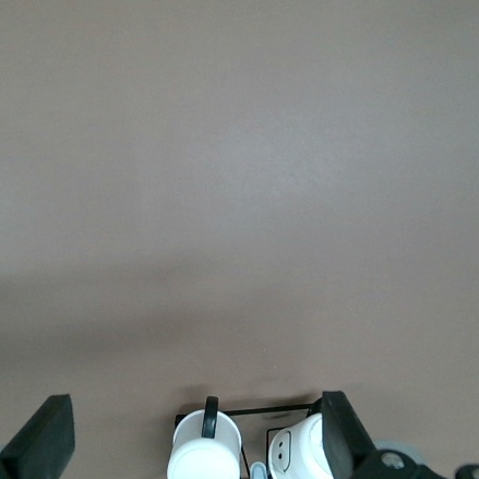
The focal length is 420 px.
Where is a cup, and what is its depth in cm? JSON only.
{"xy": [205, 456], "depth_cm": 47.5}
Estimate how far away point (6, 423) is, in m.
0.637
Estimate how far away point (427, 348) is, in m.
0.631
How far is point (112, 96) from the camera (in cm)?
58.9
